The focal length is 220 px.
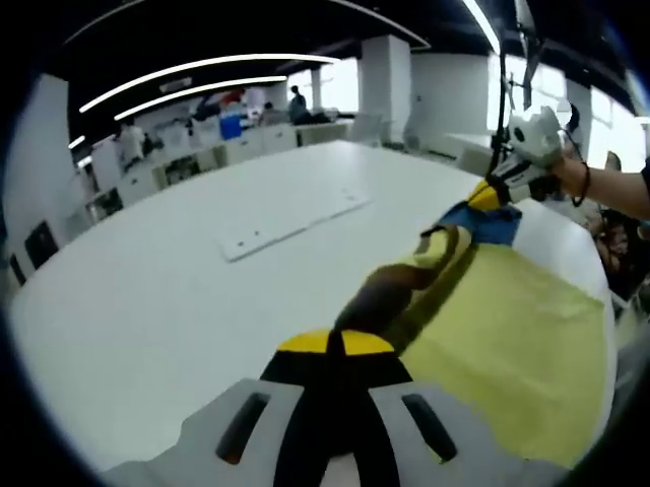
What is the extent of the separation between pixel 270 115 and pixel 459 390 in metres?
4.502

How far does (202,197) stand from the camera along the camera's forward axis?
488 mm

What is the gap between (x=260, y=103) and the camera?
184.51 inches

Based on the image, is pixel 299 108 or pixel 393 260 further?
pixel 299 108

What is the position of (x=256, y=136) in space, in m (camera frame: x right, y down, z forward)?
(-0.765, -1.010, 1.890)

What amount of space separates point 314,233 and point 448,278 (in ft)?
0.652

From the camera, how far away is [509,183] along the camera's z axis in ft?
0.707

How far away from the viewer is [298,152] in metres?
0.834

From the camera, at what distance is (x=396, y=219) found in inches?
13.87

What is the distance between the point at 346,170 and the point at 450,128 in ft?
14.451

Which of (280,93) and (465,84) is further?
(280,93)

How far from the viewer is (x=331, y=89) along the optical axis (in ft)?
15.321

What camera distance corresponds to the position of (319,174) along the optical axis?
57.0 cm

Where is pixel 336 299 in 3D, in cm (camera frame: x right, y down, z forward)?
(0.3, 6.4, 21.8)

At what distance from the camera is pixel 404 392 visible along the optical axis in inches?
2.22

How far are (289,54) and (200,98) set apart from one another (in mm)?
2609

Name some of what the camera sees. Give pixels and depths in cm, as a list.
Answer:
- white table [173, 294]: 21.5 cm
- garment [406, 289]: 13.8 cm
